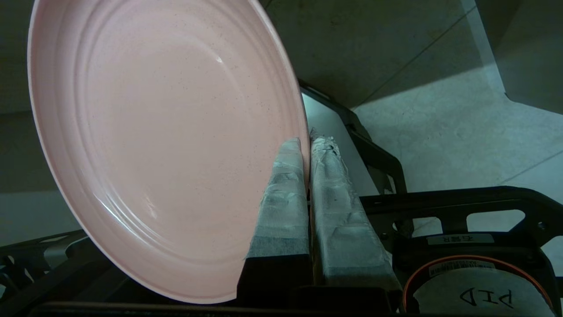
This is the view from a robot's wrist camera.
(1) distance camera the point at <471, 22>
Answer in centimetres. Round it.
Solution: about 55 centimetres
(2) Is the point at <470, 101> less than 28 centimetres from the camera?
Solution: no
(3) Tell me the distance from the viewpoint to the point at <414, 16>. Answer in centimetres. Round it.
Solution: about 58 centimetres
(4) Depth to the point at <190, 91>, please. Answer in centimetres. Round it.
Solution: about 17 centimetres
(5) Looking at this photo, what's the depth of the point at <539, 159> (centimetres)? Round it.
Solution: about 58 centimetres
(6) depth of the pink dish near <167, 145>
Answer in centimetres. Round it.
Solution: about 19 centimetres
(7) the depth at the point at <354, 98> (centimetres)? Round it.
Solution: about 67 centimetres
(8) At what distance from the camera does the point at <174, 224> appear (centimetres)? Round it.
Solution: about 20 centimetres
